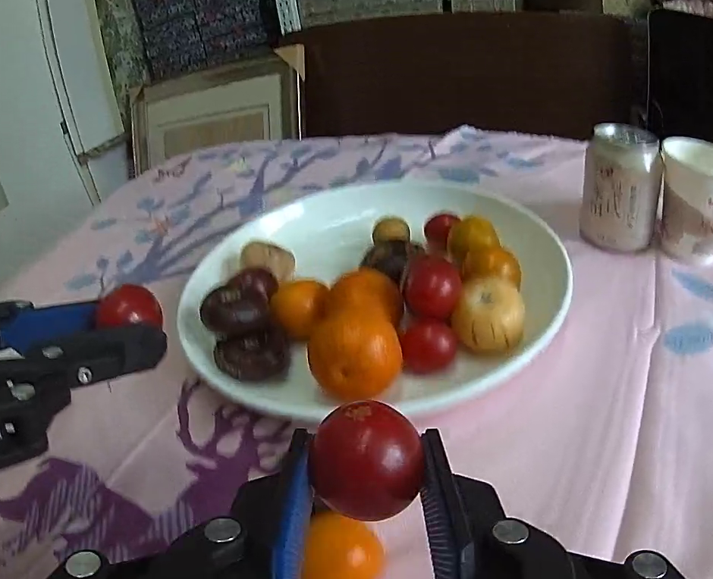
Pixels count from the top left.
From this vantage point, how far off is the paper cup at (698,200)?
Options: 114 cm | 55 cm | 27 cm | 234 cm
27 cm
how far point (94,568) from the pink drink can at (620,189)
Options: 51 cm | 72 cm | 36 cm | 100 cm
36 cm
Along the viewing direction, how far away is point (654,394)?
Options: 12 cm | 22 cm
22 cm
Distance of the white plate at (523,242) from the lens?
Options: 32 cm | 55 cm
32 cm
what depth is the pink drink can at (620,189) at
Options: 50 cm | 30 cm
30 cm
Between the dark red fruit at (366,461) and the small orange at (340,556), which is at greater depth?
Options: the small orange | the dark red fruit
the small orange
